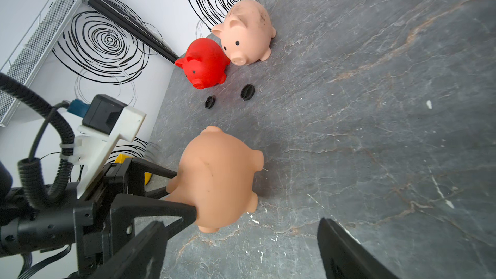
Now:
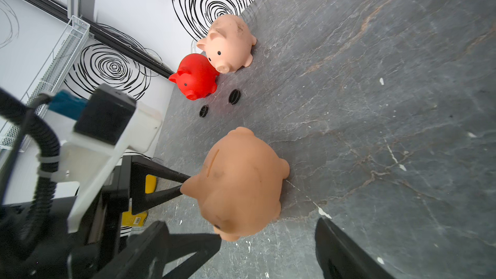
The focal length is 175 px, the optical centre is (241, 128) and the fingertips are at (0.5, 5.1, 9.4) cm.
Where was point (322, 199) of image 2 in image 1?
[349, 221]
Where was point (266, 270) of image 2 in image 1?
out of view
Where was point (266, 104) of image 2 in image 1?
[285, 107]
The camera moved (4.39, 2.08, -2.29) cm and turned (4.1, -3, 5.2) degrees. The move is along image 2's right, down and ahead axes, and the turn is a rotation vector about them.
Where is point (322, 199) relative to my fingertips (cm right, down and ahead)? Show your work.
In image 1: (349, 221)
Lens distortion: small
Corrected for the turn = (349, 221) rotated by (-4.1, 3, -5.2) degrees = (376, 230)
Parallax in x = 376 - 322 = 54 px
Pixels from centre = 376 - 241 = 135 px
Depth = (focal length * move right - pixels from centre * move ahead) / parallax = (175 * 4.39 - 135 * (-2.29)) / 54 = (768.25 - (-309.15)) / 54 = 1077.4 / 54 = 20.0 cm
Right of the camera ≈ 9.2 cm
Down from the camera ≈ 7.5 cm
From the fingertips = (right, down, depth) - fingertips = (9.2, 7.5, 20.0) - (0.5, 5.1, 9.4) = (8.7, 2.4, 10.6) cm
Between the fingers? no
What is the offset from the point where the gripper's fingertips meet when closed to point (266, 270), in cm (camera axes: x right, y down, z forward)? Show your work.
In image 1: out of view, so can't triangulate
Depth ≈ 21.9 cm
Right of the camera ≈ 3.1 cm
Down from the camera ≈ 16.5 cm
From the fingertips = (right, down, depth) - fingertips = (3.1, 16.5, 21.9) - (0.5, 5.1, 9.4) = (2.6, 11.4, 12.5) cm
Between the fingers? no
